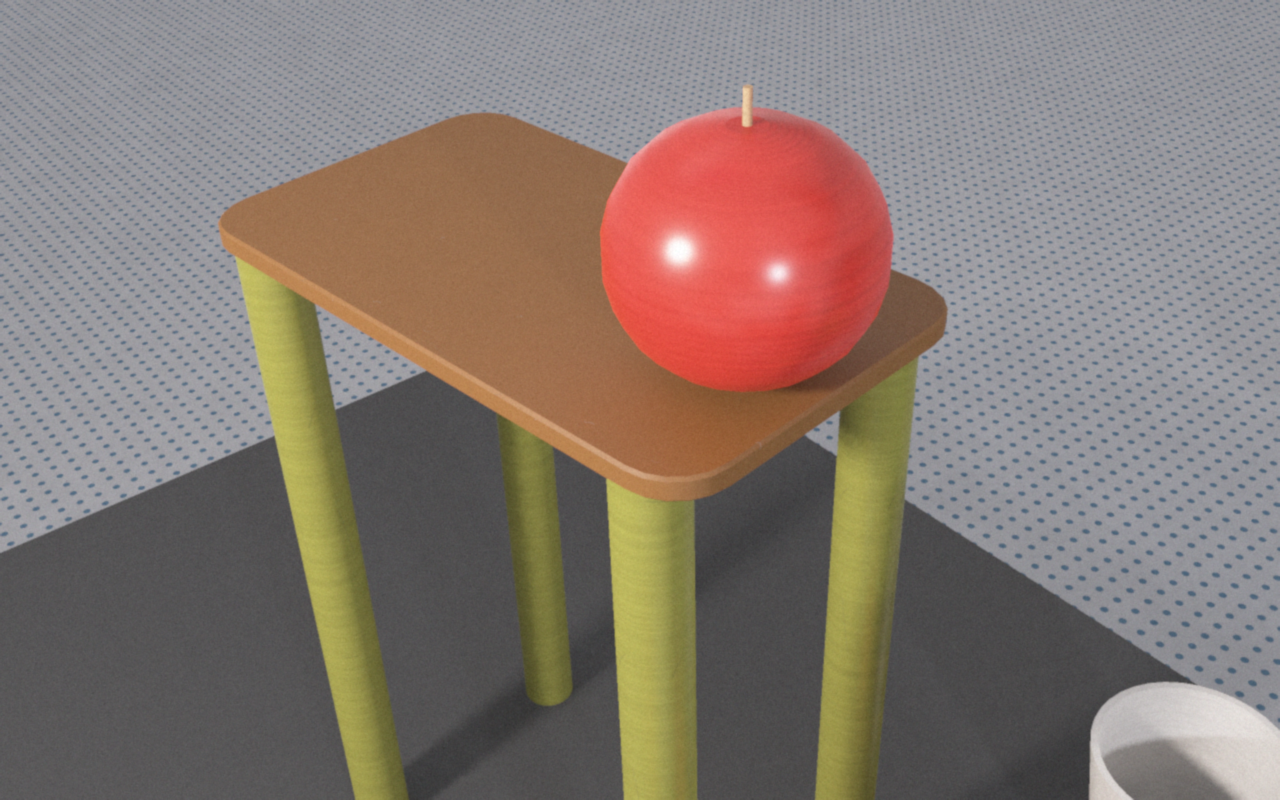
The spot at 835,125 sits 292 centimetres from the camera.
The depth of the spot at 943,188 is 267 centimetres.
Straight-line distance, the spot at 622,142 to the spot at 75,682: 228 centimetres.
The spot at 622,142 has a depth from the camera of 288 centimetres.
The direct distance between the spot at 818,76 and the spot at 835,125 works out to 27 centimetres.
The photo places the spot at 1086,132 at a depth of 285 centimetres.
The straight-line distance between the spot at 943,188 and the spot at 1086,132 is 41 centimetres.
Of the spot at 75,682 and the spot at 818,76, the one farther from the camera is the spot at 818,76.
